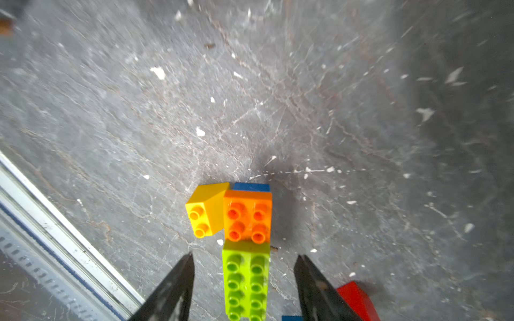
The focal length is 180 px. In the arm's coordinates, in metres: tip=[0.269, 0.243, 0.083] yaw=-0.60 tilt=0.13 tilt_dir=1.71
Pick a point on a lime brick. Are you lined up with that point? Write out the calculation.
Lime brick: at (245, 281)
Spot straight below the gripper: (252, 228)
Offset right in the image: about -0.003 m
Offset up in the image: about -0.037 m
Image right, in the arm's axes = (cos(yaw), sin(yaw)) = (cos(-0.60), sin(-0.60)) = (0.825, -0.565)
Image up, in the arm's axes = (-sin(yaw), cos(yaw)) = (0.565, 0.825)
Move = offset right * image right + offset up * image up = -0.003 * (0.825, -0.565) + (-0.037) * (0.565, 0.825) = (-0.023, -0.029) m
Goal = tip + move = (0.269, 0.243) + (-0.023, -0.029) = (0.246, 0.214) m
Length of the move = sqrt((-0.023)^2 + (-0.029)^2) = 0.037 m
Lined up (within 0.02 m)? 0.037 >= 0.02, so no
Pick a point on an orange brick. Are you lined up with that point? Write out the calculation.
Orange brick: at (247, 218)
Spot straight below the gripper: (252, 228)
Offset right in the image: about -0.003 m
Offset up in the image: about 0.006 m
Image right, in the arm's axes = (cos(yaw), sin(yaw)) = (cos(-0.60), sin(-0.60)) = (0.825, -0.565)
Image up, in the arm's axes = (-sin(yaw), cos(yaw)) = (0.565, 0.825)
Move = offset right * image right + offset up * image up = -0.003 * (0.825, -0.565) + 0.006 * (0.565, 0.825) = (0.001, 0.007) m
Goal = tip + move = (0.269, 0.243) + (0.001, 0.007) = (0.270, 0.250) m
Length of the move = sqrt(0.001^2 + 0.007^2) = 0.007 m
Lined up (within 0.02 m)? 0.007 < 0.02, so yes
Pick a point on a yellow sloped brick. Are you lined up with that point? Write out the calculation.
Yellow sloped brick: at (207, 208)
Spot straight below the gripper: (252, 228)
Offset right in the image: about -0.038 m
Offset up in the image: about -0.005 m (measured in the arm's xy plane; from this camera angle, the point appears above the landing spot)
Image right, in the arm's axes = (cos(yaw), sin(yaw)) = (cos(-0.60), sin(-0.60)) = (0.825, -0.565)
Image up, in the arm's axes = (-sin(yaw), cos(yaw)) = (0.565, 0.825)
Move = offset right * image right + offset up * image up = -0.038 * (0.825, -0.565) + (-0.005) * (0.565, 0.825) = (-0.034, 0.017) m
Goal = tip + move = (0.269, 0.243) + (-0.034, 0.017) = (0.235, 0.260) m
Length of the move = sqrt((-0.034)^2 + 0.017^2) = 0.038 m
Lined up (within 0.02 m)? 0.038 >= 0.02, so no
